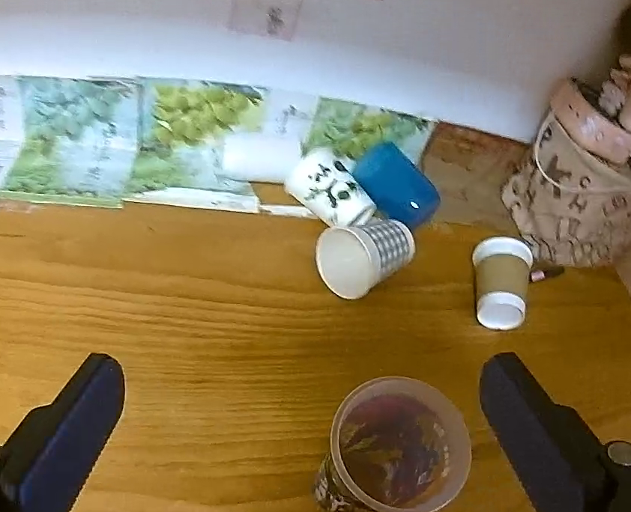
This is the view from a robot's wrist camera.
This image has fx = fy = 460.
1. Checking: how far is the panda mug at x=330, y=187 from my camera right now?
0.486 metres
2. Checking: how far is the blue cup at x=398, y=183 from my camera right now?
0.528 metres
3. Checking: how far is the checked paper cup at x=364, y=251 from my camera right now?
0.422 metres
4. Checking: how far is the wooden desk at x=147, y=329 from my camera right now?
0.380 metres
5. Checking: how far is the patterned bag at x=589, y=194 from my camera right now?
0.498 metres
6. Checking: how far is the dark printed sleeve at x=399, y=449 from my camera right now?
0.315 metres
